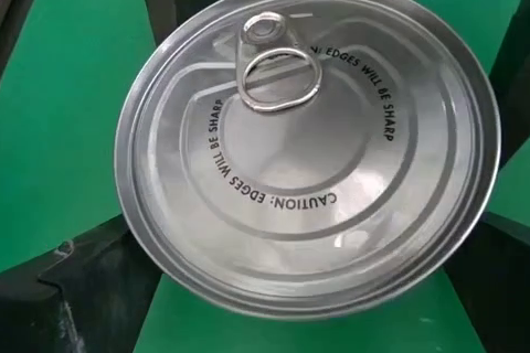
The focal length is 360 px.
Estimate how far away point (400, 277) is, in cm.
7.0
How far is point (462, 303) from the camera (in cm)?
9.3
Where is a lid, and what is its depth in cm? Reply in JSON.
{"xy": [305, 166], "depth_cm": 7.9}
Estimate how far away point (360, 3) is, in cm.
8.7
